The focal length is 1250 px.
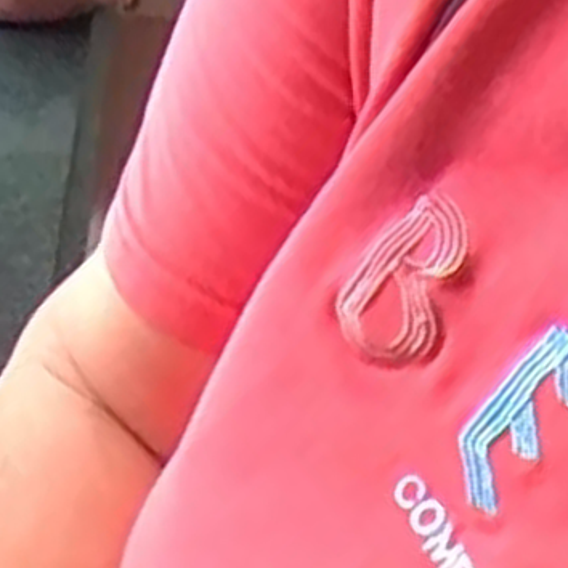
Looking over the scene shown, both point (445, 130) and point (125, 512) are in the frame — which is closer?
point (445, 130)

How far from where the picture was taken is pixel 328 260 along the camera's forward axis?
216 millimetres

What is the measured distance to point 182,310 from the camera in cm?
29.1

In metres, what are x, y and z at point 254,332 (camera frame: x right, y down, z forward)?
(-0.006, 0.009, 0.233)

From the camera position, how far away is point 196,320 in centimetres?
29.0

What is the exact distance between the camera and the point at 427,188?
0.669 ft

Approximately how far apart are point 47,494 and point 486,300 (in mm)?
145

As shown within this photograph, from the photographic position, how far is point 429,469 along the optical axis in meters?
0.20

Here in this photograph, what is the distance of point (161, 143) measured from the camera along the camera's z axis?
0.29 m

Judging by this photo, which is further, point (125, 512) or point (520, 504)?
point (125, 512)

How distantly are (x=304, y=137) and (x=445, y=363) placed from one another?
70 millimetres

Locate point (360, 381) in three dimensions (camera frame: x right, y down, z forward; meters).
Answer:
(0.013, 0.016, 0.213)

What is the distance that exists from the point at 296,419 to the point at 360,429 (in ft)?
0.05

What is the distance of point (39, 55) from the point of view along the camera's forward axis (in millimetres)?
946

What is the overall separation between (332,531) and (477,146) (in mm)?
70

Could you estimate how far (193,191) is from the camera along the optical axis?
0.27m

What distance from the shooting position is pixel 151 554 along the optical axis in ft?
0.88

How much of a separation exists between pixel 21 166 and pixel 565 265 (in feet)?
2.28

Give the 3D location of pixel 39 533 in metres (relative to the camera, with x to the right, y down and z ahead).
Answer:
(-0.058, 0.060, 0.295)

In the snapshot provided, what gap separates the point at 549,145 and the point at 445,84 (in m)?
0.02
